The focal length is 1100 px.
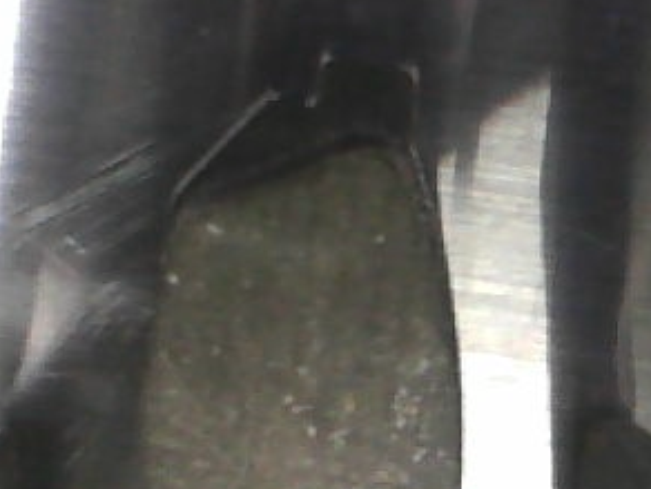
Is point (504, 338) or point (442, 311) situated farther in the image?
point (504, 338)

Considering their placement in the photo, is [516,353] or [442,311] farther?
[516,353]

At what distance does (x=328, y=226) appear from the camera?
107 mm

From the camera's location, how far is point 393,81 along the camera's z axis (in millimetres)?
124

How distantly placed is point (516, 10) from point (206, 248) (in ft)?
0.14

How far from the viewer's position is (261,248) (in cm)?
10.9

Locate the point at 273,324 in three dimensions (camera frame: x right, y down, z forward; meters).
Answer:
(-0.005, 0.008, 0.111)

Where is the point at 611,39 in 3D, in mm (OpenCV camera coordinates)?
(32, -23, 124)

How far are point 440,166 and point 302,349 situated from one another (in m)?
0.03

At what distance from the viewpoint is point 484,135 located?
12.6 cm

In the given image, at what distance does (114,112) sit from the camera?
0.13 meters

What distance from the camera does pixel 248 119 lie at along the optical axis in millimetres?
125

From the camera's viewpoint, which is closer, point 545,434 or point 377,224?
point 377,224

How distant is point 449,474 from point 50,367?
51mm

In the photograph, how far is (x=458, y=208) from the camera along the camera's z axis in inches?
5.05

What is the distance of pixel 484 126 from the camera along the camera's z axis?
0.13 metres

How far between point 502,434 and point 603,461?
24 mm

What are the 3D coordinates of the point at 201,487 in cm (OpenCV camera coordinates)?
(-1.3, 2.6, 11.7)

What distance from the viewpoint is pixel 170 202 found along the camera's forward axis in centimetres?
12.8
